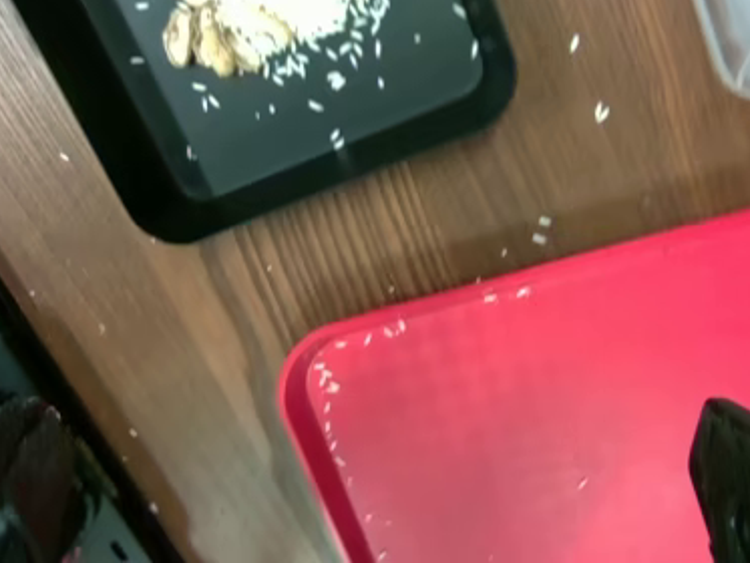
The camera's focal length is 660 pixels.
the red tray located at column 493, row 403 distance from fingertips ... 290 mm
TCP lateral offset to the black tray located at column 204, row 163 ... Left 90 mm
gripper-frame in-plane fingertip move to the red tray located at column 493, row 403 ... Right 63 mm, down 190 mm
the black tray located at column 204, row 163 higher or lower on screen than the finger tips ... Higher
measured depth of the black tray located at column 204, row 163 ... 333 mm
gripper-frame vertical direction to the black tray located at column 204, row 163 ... Down
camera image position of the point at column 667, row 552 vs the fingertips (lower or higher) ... Lower
